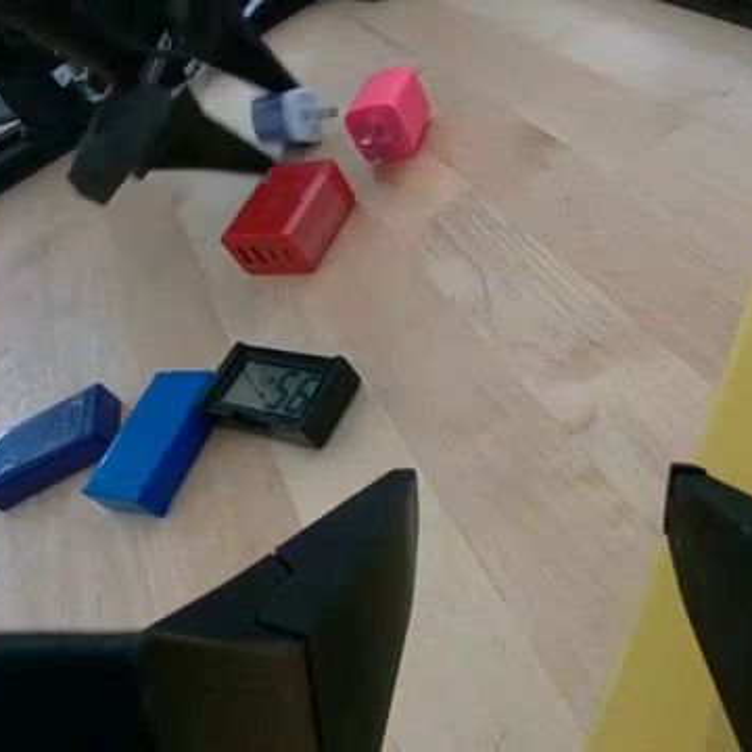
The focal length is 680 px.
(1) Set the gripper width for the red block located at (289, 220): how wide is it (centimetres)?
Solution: 6.9 cm
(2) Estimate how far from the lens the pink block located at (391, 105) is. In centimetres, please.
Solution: 34.7 cm
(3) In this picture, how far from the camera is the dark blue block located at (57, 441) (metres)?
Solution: 0.293 m
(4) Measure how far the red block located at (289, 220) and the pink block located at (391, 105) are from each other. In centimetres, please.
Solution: 8.4 cm
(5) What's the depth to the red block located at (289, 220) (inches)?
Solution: 12.6 in
